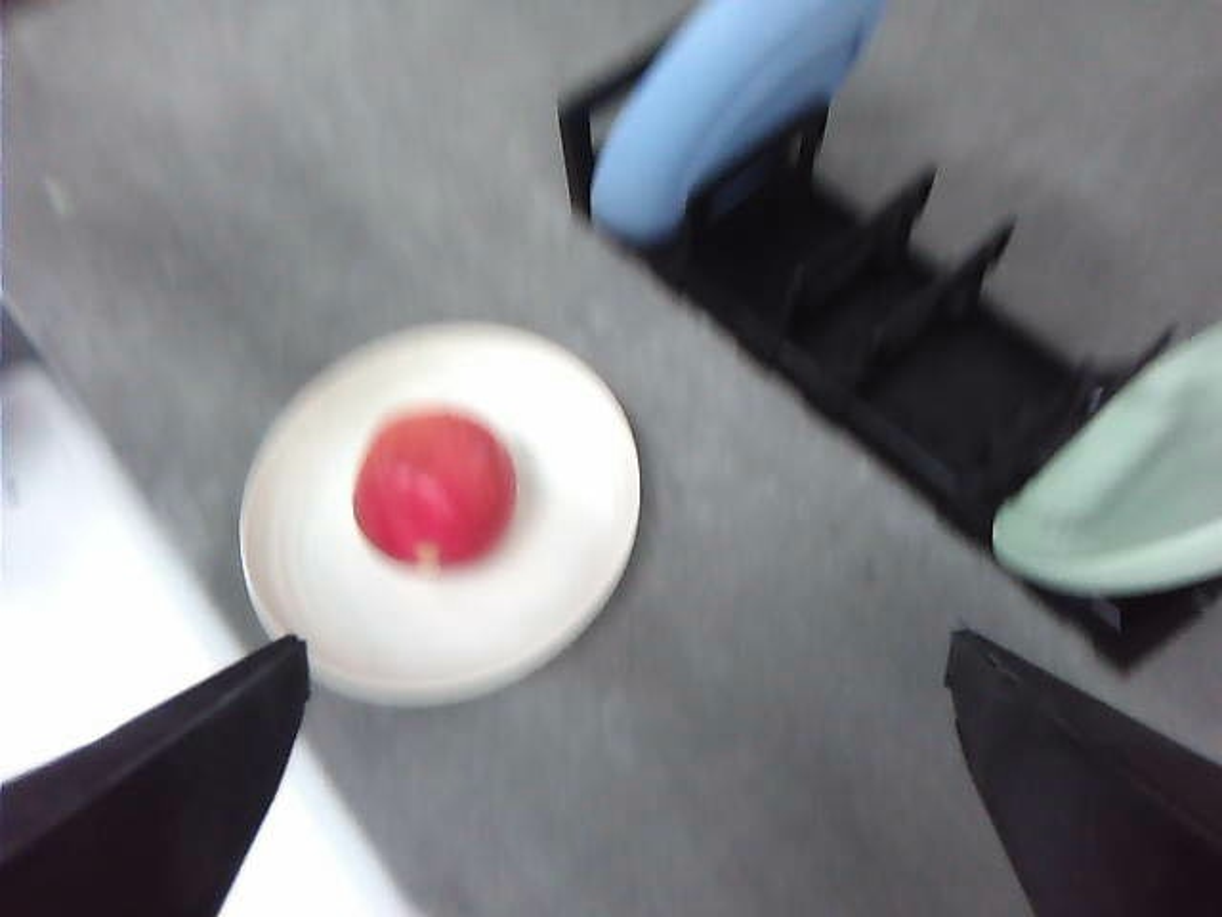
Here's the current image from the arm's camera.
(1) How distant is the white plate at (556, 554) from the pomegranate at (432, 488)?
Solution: About 8.5 cm apart.
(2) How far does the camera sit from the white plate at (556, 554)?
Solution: The depth is 44.4 cm.
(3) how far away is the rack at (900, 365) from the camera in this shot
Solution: The rack at (900, 365) sits about 48.3 cm away.
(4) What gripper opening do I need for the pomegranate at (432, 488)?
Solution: About 7.3 cm across.
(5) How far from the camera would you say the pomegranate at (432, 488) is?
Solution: About 38.6 cm from the camera.
